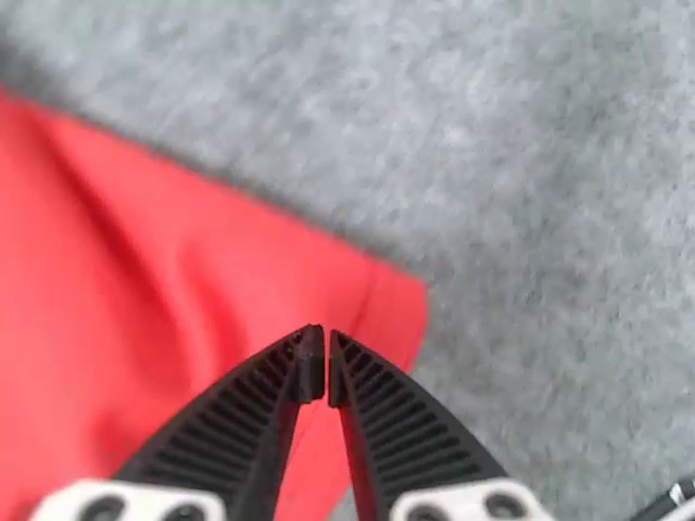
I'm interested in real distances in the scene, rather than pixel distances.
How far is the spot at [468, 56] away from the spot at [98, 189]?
Estimated: 11.5 cm.
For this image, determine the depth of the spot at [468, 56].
Approximately 15.3 cm.
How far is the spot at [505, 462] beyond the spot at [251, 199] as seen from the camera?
by 3.3 cm
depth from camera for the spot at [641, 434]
It's about 18.8 cm away.
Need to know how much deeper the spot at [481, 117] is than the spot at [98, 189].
2.5 cm farther.
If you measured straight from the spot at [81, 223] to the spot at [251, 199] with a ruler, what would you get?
About 4.5 cm.
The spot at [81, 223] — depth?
Estimated at 13.3 cm.
